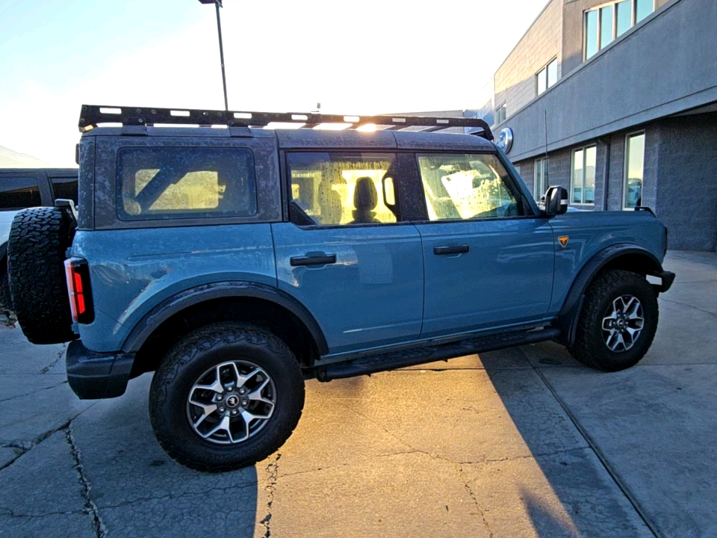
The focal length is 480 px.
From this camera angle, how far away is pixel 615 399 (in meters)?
3.48

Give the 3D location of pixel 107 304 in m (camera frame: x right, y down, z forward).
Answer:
(-1.34, 0.19, 2.58)

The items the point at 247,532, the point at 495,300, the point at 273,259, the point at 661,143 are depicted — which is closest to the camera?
the point at 247,532

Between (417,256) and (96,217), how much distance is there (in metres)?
1.91

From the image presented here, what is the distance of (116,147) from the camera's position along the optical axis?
2.68 m

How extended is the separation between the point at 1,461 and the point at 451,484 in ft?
9.03

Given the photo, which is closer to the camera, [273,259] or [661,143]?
[273,259]

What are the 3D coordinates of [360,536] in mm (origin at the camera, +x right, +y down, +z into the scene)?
(11, 1257, 2244)

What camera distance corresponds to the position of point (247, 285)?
277 cm

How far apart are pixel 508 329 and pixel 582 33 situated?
13.9 metres

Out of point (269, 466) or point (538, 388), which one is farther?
point (538, 388)

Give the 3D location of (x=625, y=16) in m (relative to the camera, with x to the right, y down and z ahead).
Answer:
(6.98, -6.58, 12.31)

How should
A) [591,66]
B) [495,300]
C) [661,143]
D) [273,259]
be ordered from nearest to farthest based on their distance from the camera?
[273,259]
[495,300]
[661,143]
[591,66]

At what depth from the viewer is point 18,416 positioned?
3.63 m

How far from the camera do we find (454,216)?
348cm

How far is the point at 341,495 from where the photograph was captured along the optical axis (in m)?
2.55

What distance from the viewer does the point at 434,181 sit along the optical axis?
136 inches

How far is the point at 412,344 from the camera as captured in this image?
11.1ft

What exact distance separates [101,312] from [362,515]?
1729 millimetres

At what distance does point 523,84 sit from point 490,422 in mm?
19980

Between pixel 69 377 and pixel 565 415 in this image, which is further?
pixel 565 415

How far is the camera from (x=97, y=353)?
2.67m

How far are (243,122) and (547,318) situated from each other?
2.75 metres
